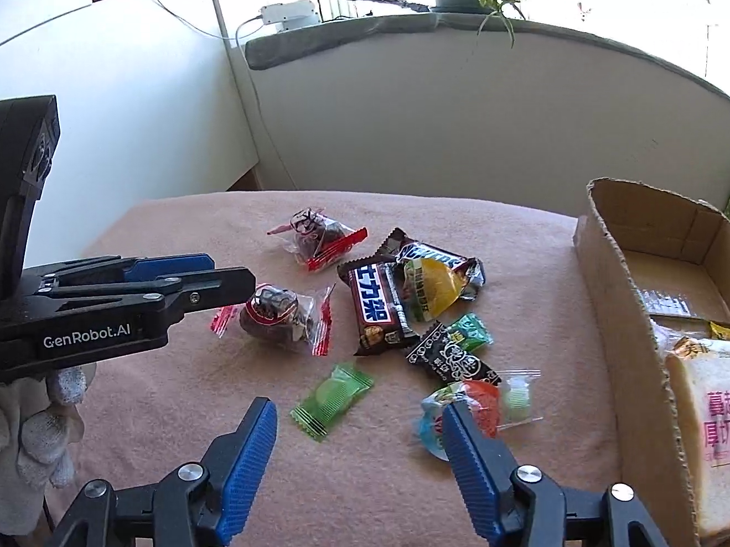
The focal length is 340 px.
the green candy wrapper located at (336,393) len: 45 mm
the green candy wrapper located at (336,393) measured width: 21 mm
